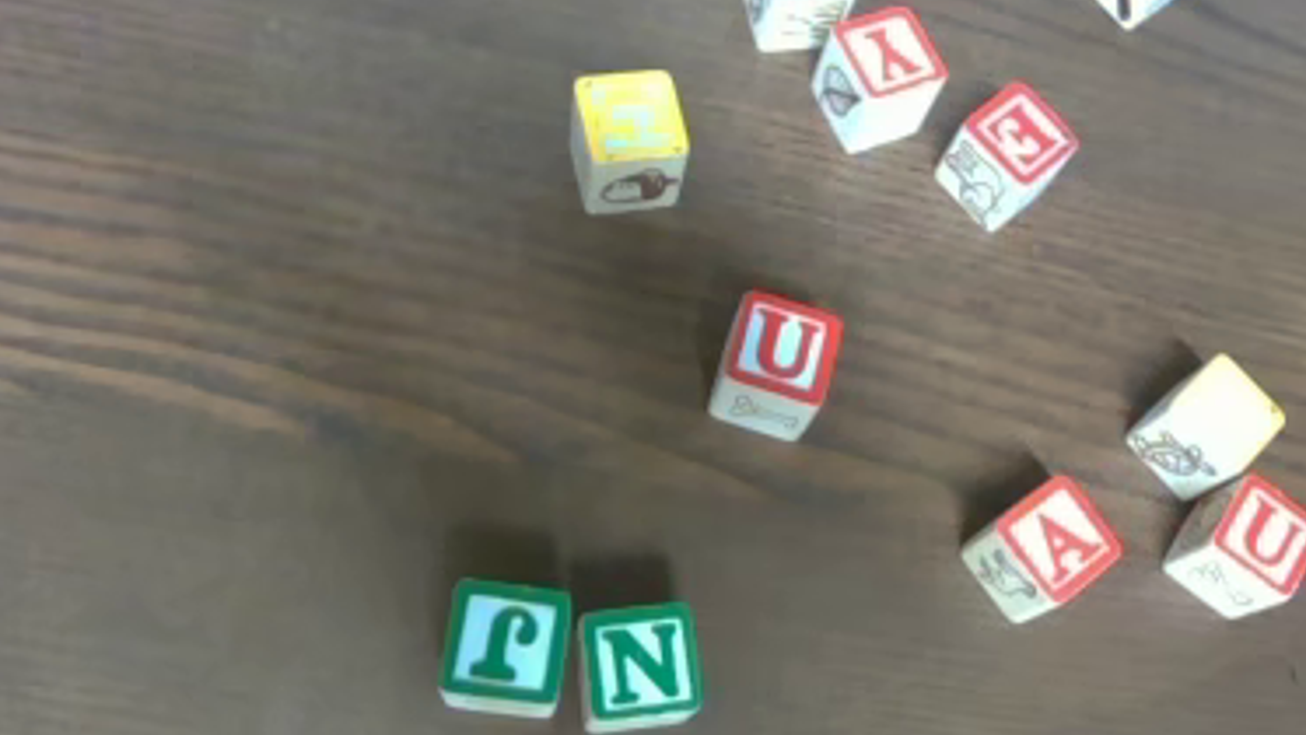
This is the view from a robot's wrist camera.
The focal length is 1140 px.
Prompt: How far away does the red-lettered cube located at (779,355) sit from the point where this was shot? No need to be exact.
Response: I'd estimate 13 in.

Prompt: What's the range from the camera to the skewed yellow cube located at (631,141)? No need to be exact.
Response: Close to 13 in.

Prompt: Between the red-lettered cube located at (779,355) and the skewed yellow cube located at (631,141), how far is it? No need to be exact.
Response: Roughly 3 in.

